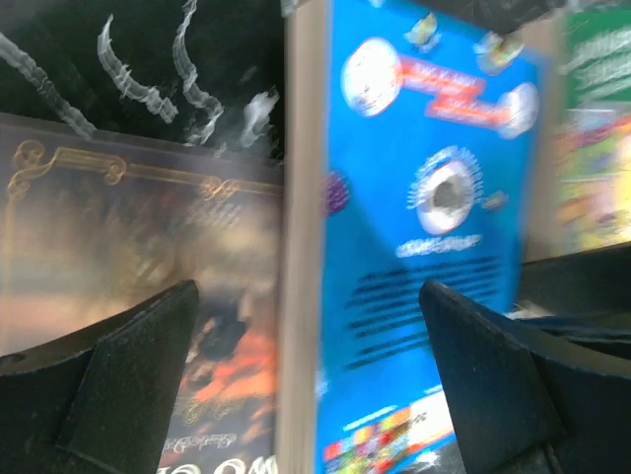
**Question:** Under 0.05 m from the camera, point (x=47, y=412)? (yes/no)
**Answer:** No.

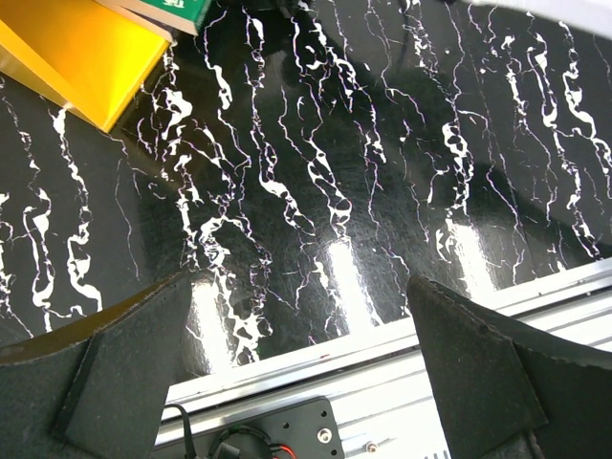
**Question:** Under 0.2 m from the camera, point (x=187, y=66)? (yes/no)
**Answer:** No.

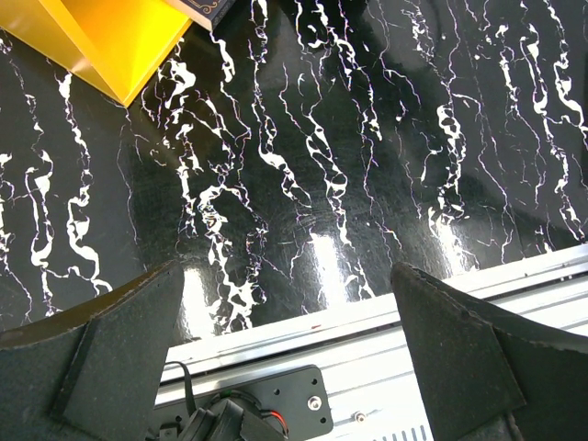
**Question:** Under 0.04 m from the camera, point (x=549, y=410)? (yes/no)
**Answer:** No.

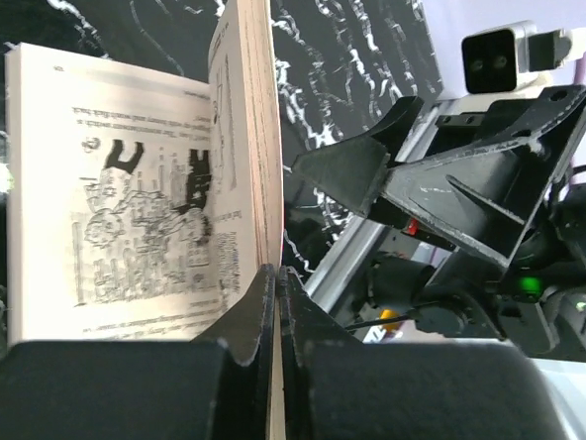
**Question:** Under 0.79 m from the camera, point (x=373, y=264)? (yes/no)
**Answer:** Yes.

